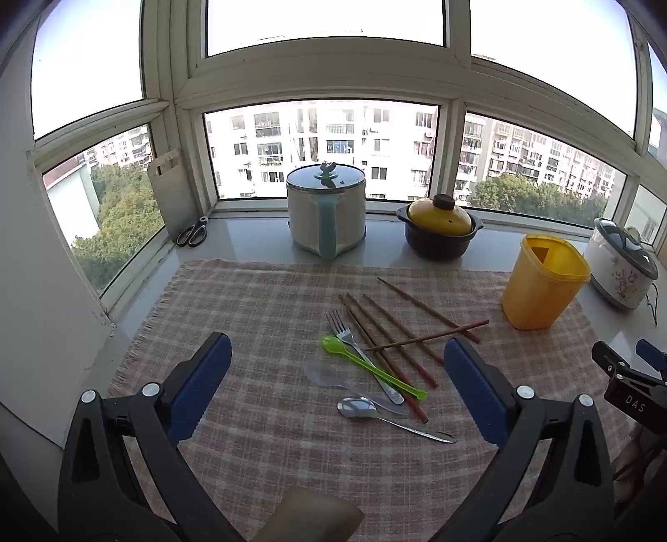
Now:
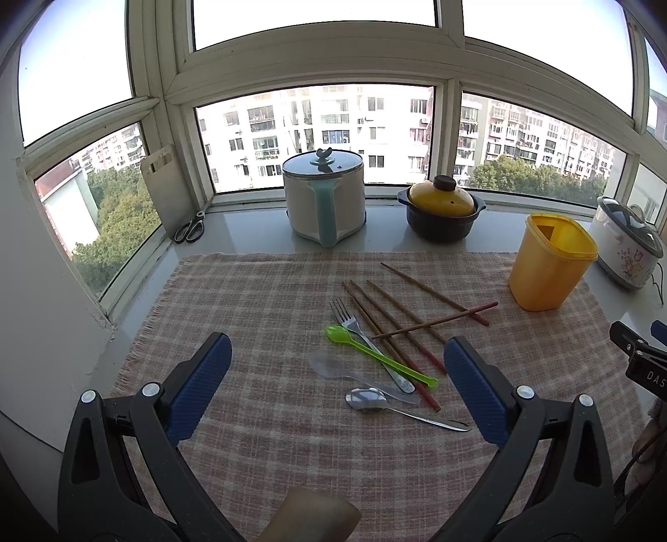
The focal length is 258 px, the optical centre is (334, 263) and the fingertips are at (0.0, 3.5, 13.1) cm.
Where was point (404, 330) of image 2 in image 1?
[397, 344]
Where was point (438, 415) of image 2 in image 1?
[426, 426]
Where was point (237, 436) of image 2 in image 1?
[231, 437]
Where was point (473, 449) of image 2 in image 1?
[458, 460]
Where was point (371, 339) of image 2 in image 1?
[365, 351]
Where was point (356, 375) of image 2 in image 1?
[348, 385]
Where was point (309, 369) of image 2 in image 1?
[304, 377]
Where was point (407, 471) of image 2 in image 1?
[393, 478]
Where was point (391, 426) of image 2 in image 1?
[379, 435]
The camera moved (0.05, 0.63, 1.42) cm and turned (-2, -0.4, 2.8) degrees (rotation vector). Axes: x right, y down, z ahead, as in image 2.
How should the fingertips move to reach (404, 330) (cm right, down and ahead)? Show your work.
In image 1: (397, 344)
Lens distortion: small
With the camera's turn undone = (397, 344) rotated by (2, 0.4, -2.8) degrees = (402, 331)
Disparity in x = 402 - 404 = -2 px, too small to triangulate
Depth by eye ≈ 34.6 cm
Right of the camera ≈ 9.8 cm
Down from the camera ≈ 9.5 cm
Offset = (right, down, depth) - fingertips = (9.8, 9.5, 34.6) - (0.0, 3.5, 13.1) = (9.8, 6.0, 21.5) cm
Between the fingers? no
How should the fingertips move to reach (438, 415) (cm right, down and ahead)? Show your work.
In image 1: (426, 426)
Lens distortion: too large to triangulate
Depth by eye ≈ 25.4 cm
Right of the camera ≈ 12.6 cm
Down from the camera ≈ 18.4 cm
Offset = (right, down, depth) - fingertips = (12.6, 18.4, 25.4) - (0.0, 3.5, 13.1) = (12.6, 14.9, 12.3) cm
Between the fingers? no
